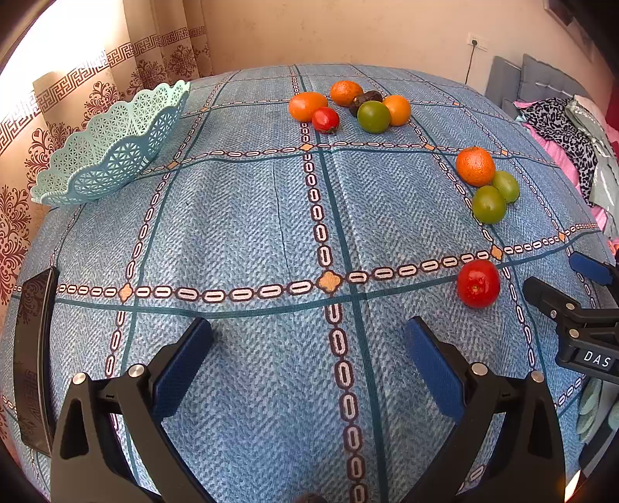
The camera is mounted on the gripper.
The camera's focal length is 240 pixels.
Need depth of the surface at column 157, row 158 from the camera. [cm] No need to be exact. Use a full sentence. The z-distance from the camera to the surface at column 157, row 158 is 20 cm.
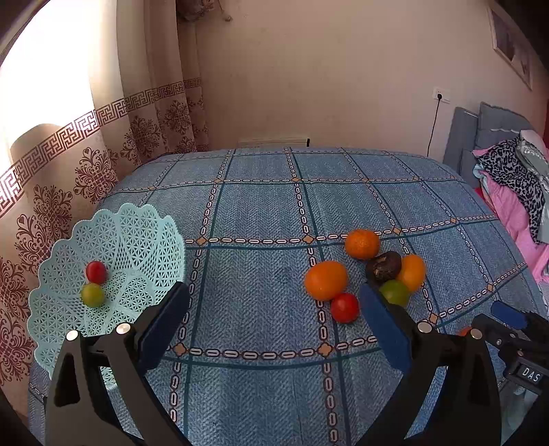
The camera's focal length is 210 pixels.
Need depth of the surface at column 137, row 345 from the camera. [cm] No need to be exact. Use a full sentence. The z-distance from the camera to the surface at column 137, row 345 is 6 cm.
